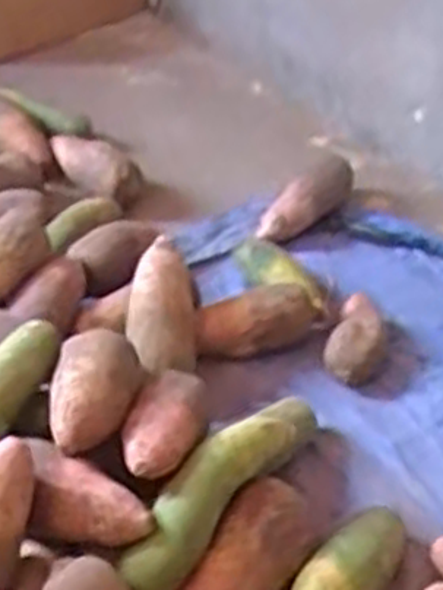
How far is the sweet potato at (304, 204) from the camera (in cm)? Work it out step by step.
Edge pixels: (256, 235), (351, 167)
Physical span ~ 15.5 cm
Span in pixels = sqrt((351 - 256)**2 + (235 - 167)**2) = 117 px
Focal length ~ 1030 px
Distance = focal length * physical span / span in pixels = 1030 * 15.5 / 117 = 136.5 cm
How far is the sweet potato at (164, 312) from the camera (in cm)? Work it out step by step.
Edge pixels: (159, 235), (162, 370)
Physical span ~ 14.6 cm
Span in pixels = sqrt((162 - 159)**2 + (370 - 235)**2) = 135 px
Distance = focal length * physical span / span in pixels = 1030 * 14.6 / 135 = 111.4 cm
